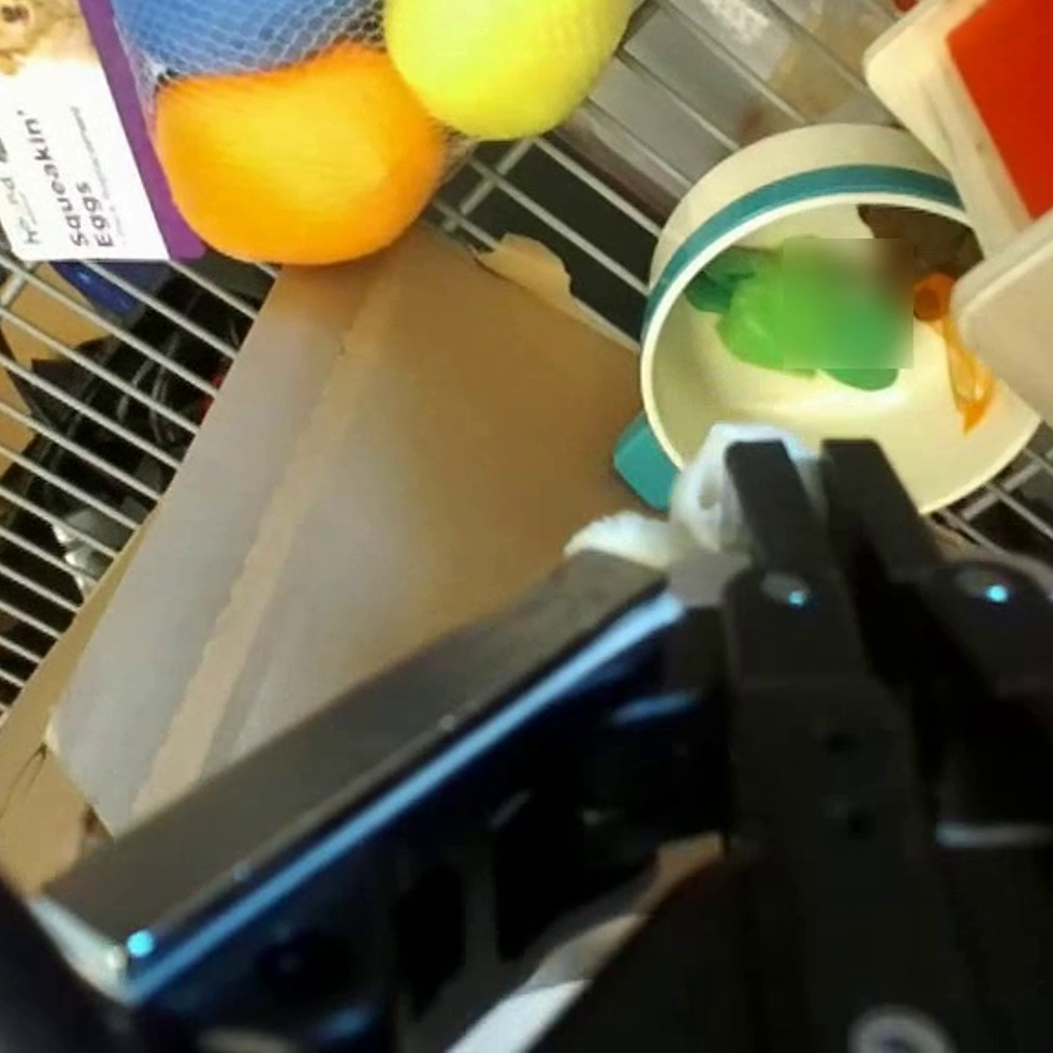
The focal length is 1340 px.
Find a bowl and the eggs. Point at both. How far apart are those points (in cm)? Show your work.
Bowl: at (758, 175), depth ≈ 39.1 cm
Eggs: at (343, 99), depth ≈ 37.2 cm
Difference in the image plane ≈ 11.9 cm
Depth difference = 39.1 - 37.2 = 1.9 cm
Total distance = √(difference in the image plane² + depth difference²) = √(11.9² + 1.9²) = 12.1 cm
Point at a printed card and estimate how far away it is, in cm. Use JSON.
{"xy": [43, 127], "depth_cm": 42.3}
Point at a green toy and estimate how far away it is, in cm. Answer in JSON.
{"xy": [784, 312], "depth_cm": 42.4}
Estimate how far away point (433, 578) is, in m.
0.391
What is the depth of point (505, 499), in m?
0.416
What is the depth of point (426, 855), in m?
0.101
